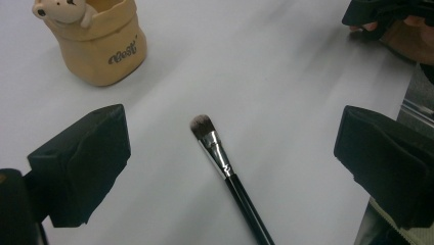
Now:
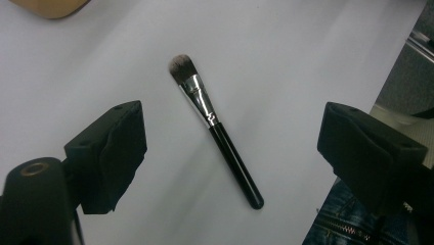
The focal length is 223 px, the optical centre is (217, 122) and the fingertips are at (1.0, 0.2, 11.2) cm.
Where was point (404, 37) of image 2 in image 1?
[398, 103]
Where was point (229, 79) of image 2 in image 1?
[243, 135]
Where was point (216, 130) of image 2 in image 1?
[231, 180]
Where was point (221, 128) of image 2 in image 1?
[236, 179]
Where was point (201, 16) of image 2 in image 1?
[218, 86]
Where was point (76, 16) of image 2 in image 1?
[117, 85]
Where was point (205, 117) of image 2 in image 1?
[221, 169]
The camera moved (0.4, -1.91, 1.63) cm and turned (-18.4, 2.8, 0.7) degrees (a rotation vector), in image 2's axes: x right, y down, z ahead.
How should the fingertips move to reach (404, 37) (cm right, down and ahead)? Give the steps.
In image 1: (398, 103)
Lens distortion: small, but the shift is too small to rely on once the turn is undone
Estimated depth ≈ 23.2 cm
Right of the camera ≈ 19.8 cm
Down from the camera ≈ -9.0 cm
Offset = (right, down, depth) - fingertips = (19.8, -9.0, 23.2) - (1.0, 0.2, 11.2) = (18.8, -9.2, 12.0) cm
Between the fingers? no
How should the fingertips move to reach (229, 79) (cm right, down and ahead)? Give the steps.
In image 1: (243, 135)
Lens distortion: small
With the camera's turn undone = (243, 135) rotated by (18.4, -2.8, -0.7) degrees = (232, 62)
Parallax in y = 62 - 79 = -17 px
Pixels from centre = 62 - 122 = -60 px
Depth = (focal length × move down - pixels from centre × move ahead) / parallax = (223 × (-1.91) - (-60) × 1.63) / (-17) = (-425.93 - (-97.8)) / (-17) = -328.13 / (-17) = 19.3 cm
Right of the camera = (x - centre x) × depth / focal length = (229 - 217) × 19.3 / 223 = 1.0 cm
Down from the camera = (y - centre y) × depth / focal length = (79 - 122) × 19.3 / 223 = -3.7 cm
Offset = (right, down, depth) - fingertips = (1.0, -3.7, 19.3) - (1.0, 0.2, 11.2) = (0.0, -3.9, 8.1) cm
Between the fingers? no
